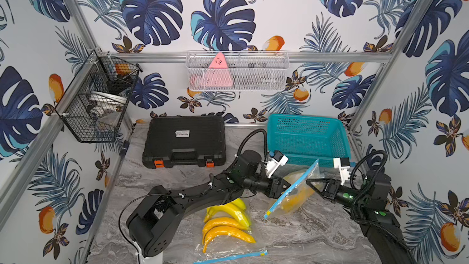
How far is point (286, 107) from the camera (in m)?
1.202
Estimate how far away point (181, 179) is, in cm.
103.7
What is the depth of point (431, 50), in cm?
78.1
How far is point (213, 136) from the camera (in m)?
1.094
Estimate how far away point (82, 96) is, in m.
0.813
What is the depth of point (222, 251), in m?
0.836
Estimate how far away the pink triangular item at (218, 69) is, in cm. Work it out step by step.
Edges: (218, 52), (218, 86)
Real span ≈ 12.8 cm
Span in the image = 86 - 52 = 34 px
Focal length ≈ 230 px
Depth = focal length · real span / span in the image = 230 · 12.8 / 34 = 86.6 cm
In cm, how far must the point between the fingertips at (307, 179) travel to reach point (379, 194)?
21.2
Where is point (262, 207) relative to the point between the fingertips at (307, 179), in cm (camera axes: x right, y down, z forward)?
-12.3, 13.5, 17.8
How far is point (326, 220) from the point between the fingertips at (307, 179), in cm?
25.9
